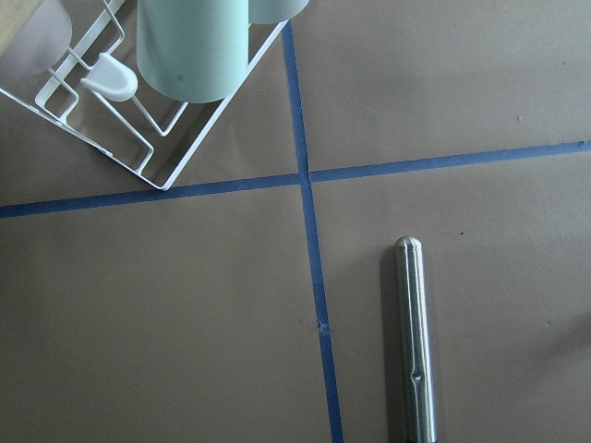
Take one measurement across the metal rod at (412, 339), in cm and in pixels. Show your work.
Physical size: about 2.2 cm
Endpoints: (403, 340), (428, 339)
Size in the image = sqrt((428 - 403)^2 + (340 - 339)^2) = 25 px
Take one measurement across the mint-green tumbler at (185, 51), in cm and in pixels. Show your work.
Physical size: about 7.0 cm
Endpoints: (137, 51), (247, 51)
Size in the image = 247 - 137 = 110 px
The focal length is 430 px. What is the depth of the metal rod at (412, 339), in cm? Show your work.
Distance = focal length * physical size / size in the image = 430 * 2.2 / 25 = 37.8 cm
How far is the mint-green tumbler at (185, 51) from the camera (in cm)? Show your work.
Distance = focal length * physical size / size in the image = 430 * 7.0 / 110 = 27.4 cm
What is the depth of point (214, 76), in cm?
27.2
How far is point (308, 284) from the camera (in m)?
0.38
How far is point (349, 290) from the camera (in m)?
0.38
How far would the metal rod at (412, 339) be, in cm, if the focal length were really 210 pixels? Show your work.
Distance = focal length * physical size / size in the image = 210 * 2.2 / 25 = 18.5 cm
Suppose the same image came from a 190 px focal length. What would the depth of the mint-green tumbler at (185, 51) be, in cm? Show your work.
Distance = focal length * physical size / size in the image = 190 * 7.0 / 110 = 12.1 cm
